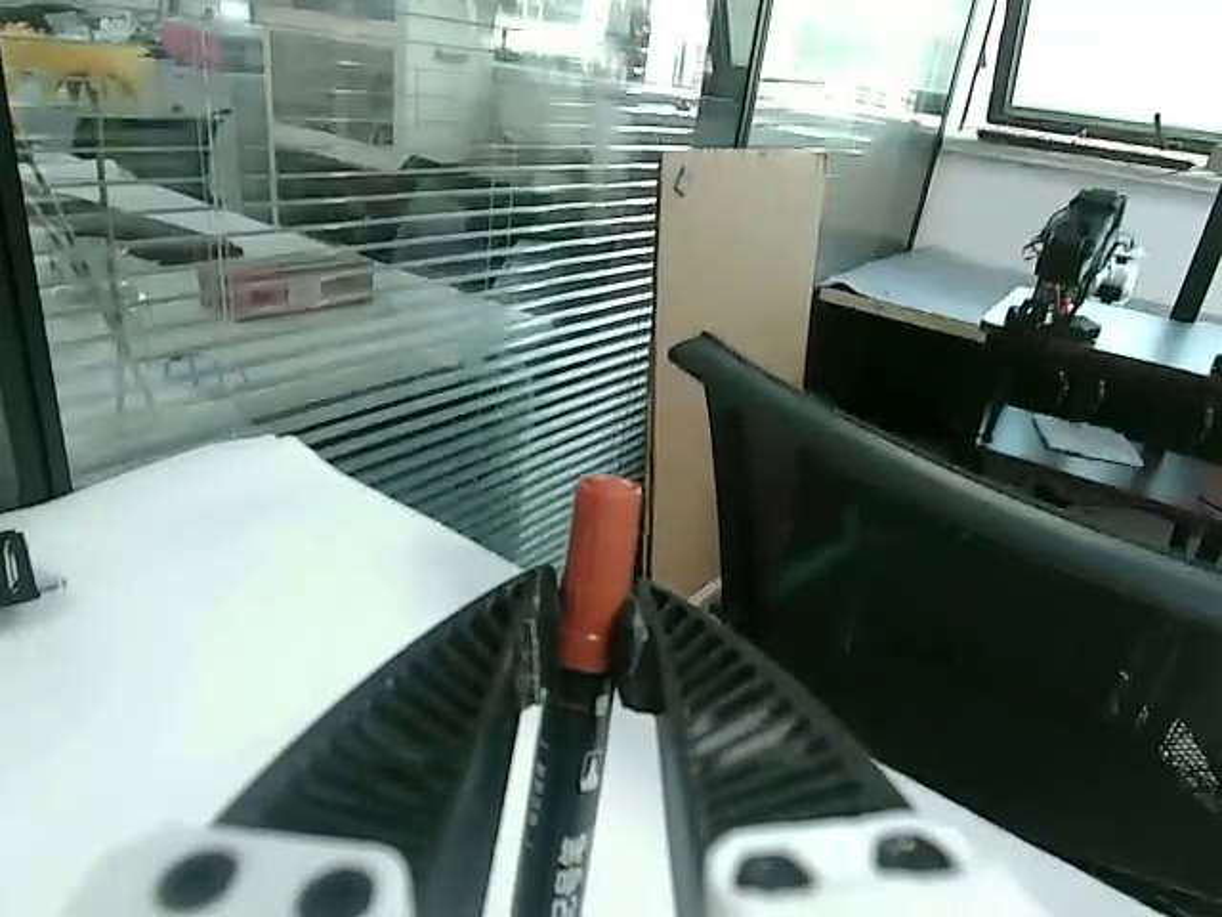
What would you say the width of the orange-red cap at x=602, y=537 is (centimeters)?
1.0 cm
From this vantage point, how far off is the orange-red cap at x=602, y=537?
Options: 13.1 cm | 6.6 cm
13.1 cm
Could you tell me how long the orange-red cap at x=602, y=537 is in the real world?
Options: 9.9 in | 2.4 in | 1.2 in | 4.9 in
1.2 in
